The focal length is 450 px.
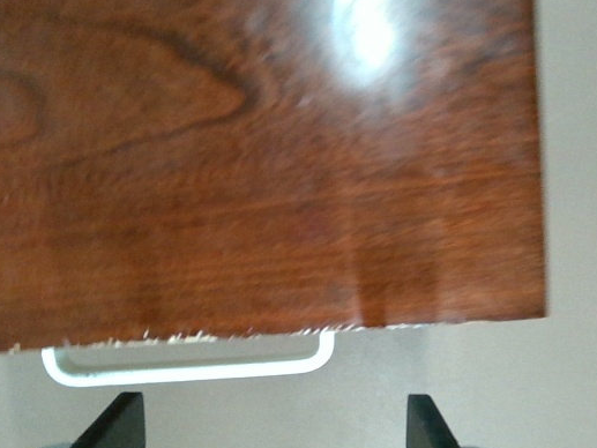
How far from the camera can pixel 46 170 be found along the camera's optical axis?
184 millimetres

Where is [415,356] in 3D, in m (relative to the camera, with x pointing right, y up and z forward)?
(0.103, -0.117, 0.389)

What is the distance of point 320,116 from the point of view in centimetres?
17.7

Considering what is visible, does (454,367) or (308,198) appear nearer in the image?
(308,198)

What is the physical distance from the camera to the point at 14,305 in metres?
0.185

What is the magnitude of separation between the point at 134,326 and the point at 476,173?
0.150 metres

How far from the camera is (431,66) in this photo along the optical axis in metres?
0.175

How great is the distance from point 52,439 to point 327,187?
402 mm

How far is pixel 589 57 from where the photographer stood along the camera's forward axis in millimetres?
374

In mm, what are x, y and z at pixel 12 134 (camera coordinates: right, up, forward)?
(-117, 36, 185)

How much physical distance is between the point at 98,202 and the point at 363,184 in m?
0.107

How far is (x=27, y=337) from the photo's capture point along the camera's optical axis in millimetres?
185

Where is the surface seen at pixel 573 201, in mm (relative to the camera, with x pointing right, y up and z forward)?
(234, 19, 376)

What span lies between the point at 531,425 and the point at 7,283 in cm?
41.3

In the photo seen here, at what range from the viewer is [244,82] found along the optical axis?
0.587 ft

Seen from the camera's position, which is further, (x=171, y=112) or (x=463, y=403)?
(x=463, y=403)

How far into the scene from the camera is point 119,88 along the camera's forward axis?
0.598 ft

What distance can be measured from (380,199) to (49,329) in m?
0.146

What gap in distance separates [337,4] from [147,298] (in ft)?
0.455

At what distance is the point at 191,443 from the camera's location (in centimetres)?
40.2

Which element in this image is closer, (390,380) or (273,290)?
(273,290)
